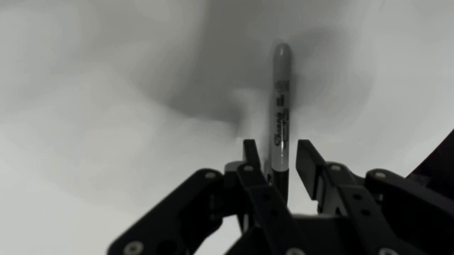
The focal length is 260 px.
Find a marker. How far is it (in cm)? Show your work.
Position in the image: (279, 136)
Opposite edges: (271, 122), (289, 122)
Size in pixels = 289 - 271 = 18 px
True size ≈ 1.2 cm
Distance = focal length × true size / size in pixels = 260 × 1.2 / 18 = 17.3 cm
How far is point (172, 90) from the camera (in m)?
0.16
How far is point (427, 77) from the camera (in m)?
0.18
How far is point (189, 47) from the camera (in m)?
0.15
